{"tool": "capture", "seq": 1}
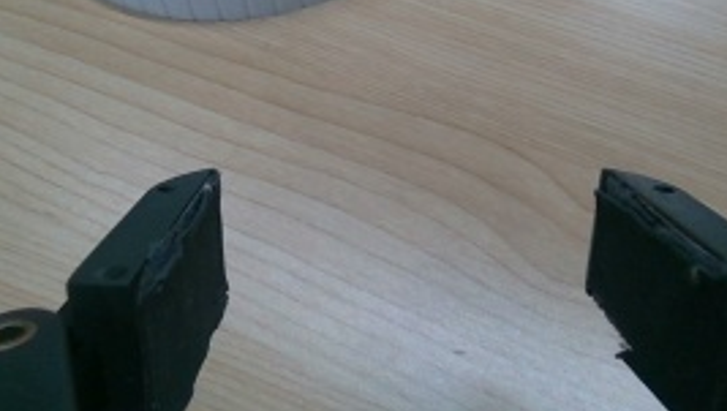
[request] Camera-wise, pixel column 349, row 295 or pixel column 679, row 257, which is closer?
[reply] Pretty sure it's pixel column 679, row 257.
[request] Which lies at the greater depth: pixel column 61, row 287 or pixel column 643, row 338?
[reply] Pixel column 61, row 287 is more distant.
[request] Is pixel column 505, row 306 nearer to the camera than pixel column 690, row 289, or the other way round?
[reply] pixel column 690, row 289
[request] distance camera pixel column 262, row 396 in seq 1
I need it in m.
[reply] It's 0.147 m away.
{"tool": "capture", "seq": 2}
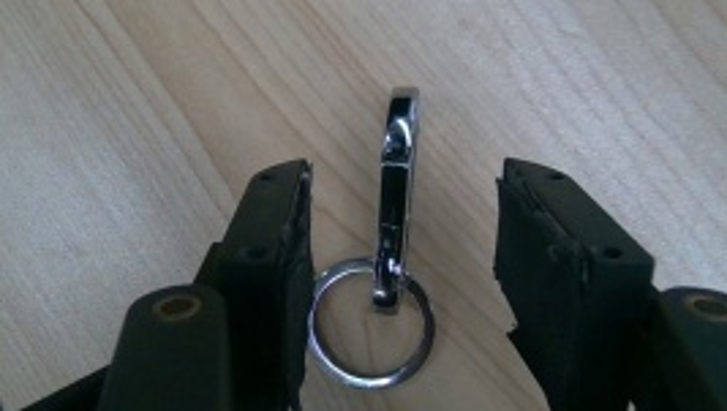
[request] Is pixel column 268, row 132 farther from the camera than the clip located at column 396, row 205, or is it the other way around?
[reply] The more distant is pixel column 268, row 132.
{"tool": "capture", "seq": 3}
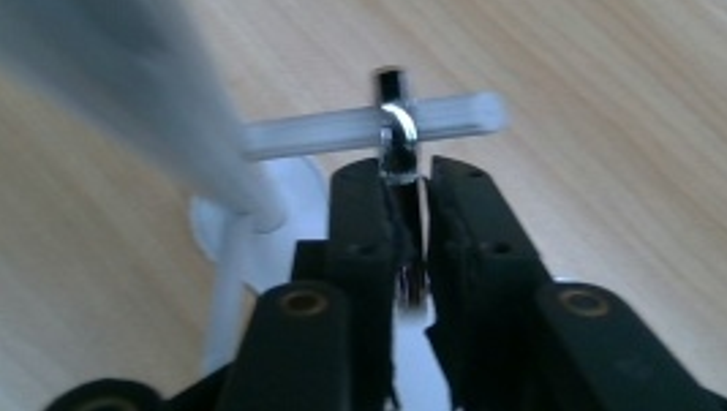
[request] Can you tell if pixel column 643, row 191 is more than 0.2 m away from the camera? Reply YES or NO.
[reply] YES
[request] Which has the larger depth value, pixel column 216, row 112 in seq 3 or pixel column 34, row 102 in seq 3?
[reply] Pixel column 34, row 102 in seq 3 is further away.
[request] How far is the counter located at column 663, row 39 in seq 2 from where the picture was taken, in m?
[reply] That's 0.134 m.
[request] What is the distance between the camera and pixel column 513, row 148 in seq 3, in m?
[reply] It's about 0.264 m away.
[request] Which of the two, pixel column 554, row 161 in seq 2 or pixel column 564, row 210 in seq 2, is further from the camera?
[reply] pixel column 554, row 161 in seq 2
